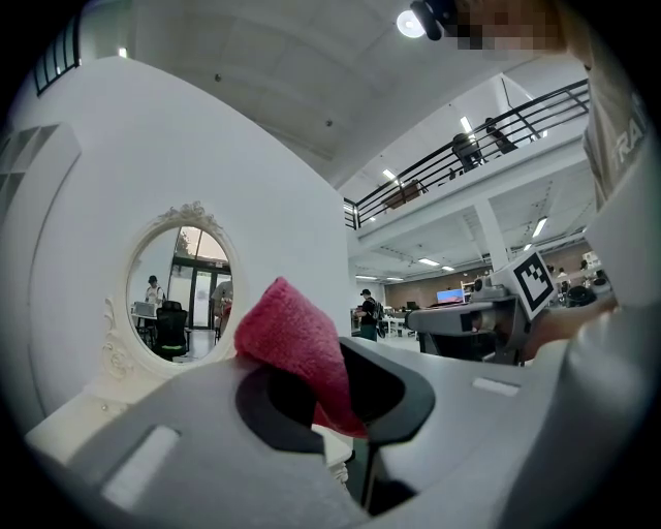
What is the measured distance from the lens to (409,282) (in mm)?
5784

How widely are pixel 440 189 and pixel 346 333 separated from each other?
8.725 feet

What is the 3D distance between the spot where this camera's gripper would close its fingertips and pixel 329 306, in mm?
891

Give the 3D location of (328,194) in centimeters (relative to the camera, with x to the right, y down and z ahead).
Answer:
(-1.1, -53.9, 123.1)

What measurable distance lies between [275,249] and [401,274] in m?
5.692

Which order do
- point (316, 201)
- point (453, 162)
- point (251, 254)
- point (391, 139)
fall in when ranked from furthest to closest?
1. point (391, 139)
2. point (453, 162)
3. point (316, 201)
4. point (251, 254)

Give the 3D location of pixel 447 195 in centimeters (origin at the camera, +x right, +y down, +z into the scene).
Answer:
(191.0, -104.2, 207.3)

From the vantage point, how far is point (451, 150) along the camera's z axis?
7.239ft

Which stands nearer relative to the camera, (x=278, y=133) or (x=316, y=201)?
(x=316, y=201)

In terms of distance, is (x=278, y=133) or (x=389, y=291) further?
(x=389, y=291)

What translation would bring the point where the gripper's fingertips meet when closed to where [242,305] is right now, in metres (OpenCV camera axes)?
(-0.404, 0.152, 0.521)

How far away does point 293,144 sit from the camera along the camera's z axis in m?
4.322

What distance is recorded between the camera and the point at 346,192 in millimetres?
5315

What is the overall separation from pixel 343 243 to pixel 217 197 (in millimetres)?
887

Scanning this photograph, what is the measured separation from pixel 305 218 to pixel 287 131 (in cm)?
481.6

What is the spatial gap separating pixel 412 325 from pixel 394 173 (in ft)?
18.612

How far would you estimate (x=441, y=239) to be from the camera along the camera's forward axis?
3482 mm

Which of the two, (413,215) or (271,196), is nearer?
(271,196)

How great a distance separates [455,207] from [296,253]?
256.7cm

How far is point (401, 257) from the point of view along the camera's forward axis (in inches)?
182.30

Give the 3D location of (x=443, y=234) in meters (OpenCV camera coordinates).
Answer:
(2.674, -0.608, 3.176)

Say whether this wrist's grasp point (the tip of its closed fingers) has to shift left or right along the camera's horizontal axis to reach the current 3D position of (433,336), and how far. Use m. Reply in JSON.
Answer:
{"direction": "right", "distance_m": 0.125}

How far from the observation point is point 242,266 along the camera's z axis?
689 mm

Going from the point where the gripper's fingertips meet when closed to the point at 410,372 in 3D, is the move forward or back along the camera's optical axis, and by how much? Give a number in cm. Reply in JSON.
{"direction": "back", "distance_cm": 5.7}

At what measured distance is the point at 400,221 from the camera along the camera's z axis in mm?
2948

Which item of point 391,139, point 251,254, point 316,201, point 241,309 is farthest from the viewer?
point 391,139

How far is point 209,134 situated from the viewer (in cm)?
69.0
